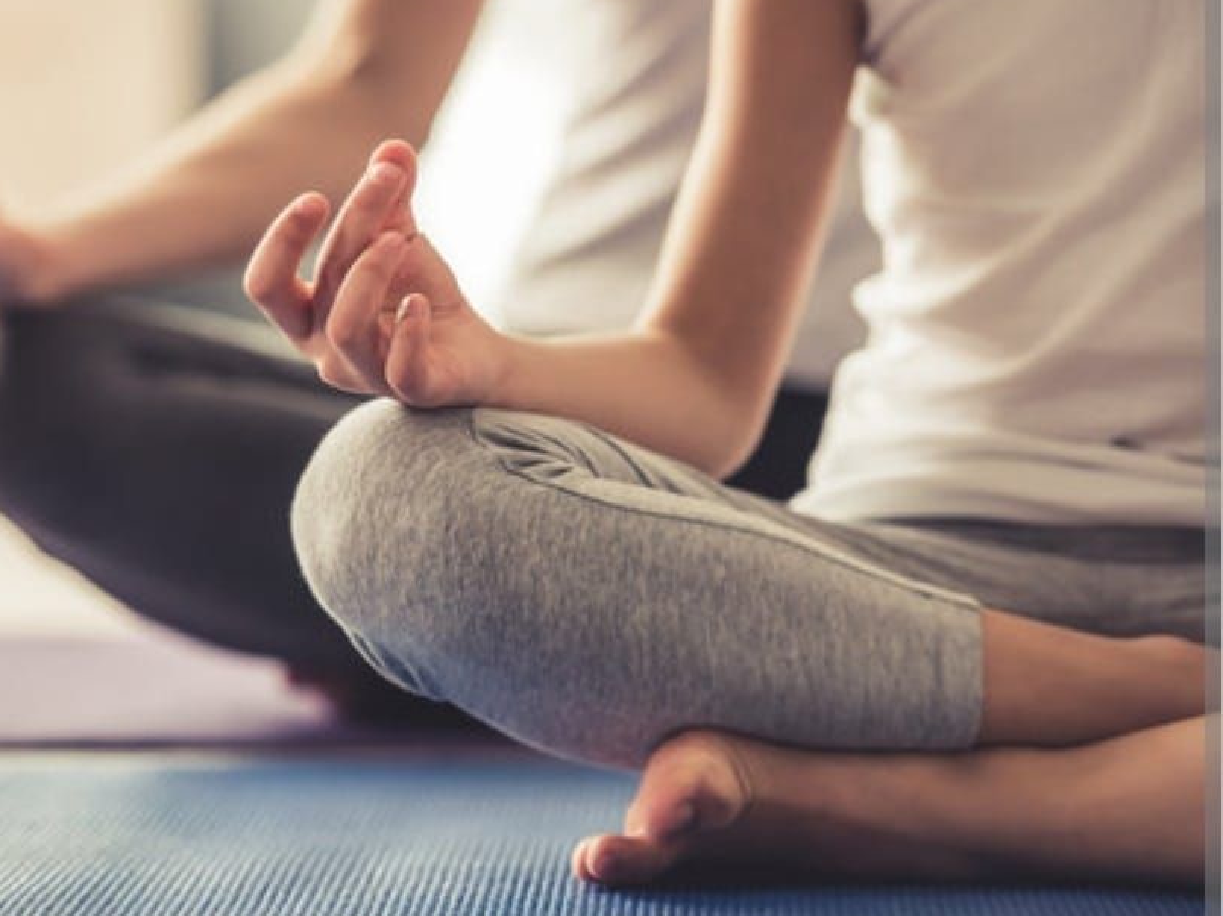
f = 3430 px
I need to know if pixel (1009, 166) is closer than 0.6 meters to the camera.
No
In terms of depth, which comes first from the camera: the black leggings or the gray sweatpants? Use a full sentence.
Of the black leggings and the gray sweatpants, the lower depth value goes to the gray sweatpants.
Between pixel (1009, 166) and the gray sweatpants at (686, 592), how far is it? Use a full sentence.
The direct distance between the gray sweatpants at (686, 592) and pixel (1009, 166) works out to 0.25 meters.
